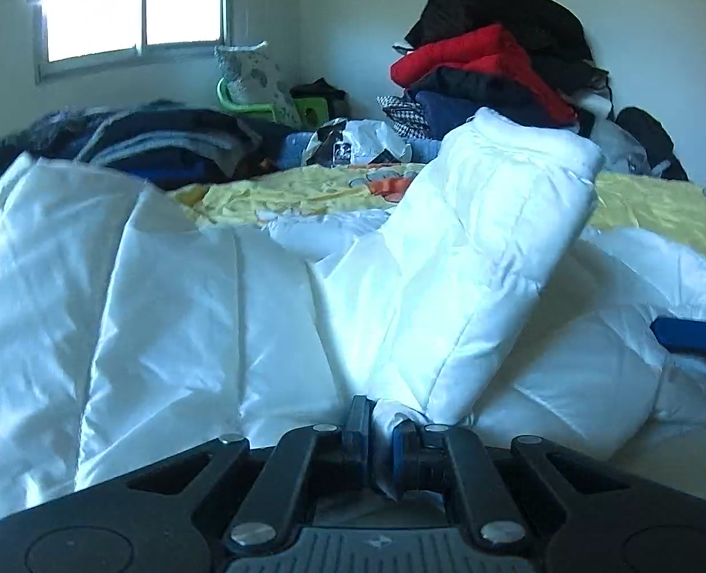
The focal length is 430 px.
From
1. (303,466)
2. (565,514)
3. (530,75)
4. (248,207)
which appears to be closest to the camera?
(565,514)

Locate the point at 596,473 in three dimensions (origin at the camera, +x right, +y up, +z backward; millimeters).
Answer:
(48, -37, -69)

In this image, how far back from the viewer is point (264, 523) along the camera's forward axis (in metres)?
0.060

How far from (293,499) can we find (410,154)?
703 millimetres

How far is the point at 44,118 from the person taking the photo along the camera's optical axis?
0.671m

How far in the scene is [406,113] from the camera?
1.428 meters

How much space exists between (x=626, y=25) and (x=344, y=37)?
1.603m

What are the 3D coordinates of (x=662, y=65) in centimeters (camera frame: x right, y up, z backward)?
(140.8, 106.2, -138.8)

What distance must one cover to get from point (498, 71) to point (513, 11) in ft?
1.189

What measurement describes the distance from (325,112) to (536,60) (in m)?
1.159

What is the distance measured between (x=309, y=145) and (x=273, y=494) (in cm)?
69.8

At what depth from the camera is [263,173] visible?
624 mm

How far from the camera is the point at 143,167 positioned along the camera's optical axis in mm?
467

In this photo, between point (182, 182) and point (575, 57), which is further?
point (575, 57)

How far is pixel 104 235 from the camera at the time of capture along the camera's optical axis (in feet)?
0.558

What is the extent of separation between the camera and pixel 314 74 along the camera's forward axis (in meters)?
2.501

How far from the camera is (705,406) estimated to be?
144mm

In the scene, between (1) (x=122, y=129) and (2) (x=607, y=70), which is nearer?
(1) (x=122, y=129)

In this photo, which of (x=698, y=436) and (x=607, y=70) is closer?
(x=698, y=436)

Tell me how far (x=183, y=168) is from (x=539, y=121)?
50.19 inches

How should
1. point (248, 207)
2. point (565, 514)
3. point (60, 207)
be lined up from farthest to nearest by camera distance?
point (248, 207), point (60, 207), point (565, 514)

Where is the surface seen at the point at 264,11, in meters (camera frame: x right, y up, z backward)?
(-0.558, 1.674, -2.156)

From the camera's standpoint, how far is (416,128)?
1.439 m
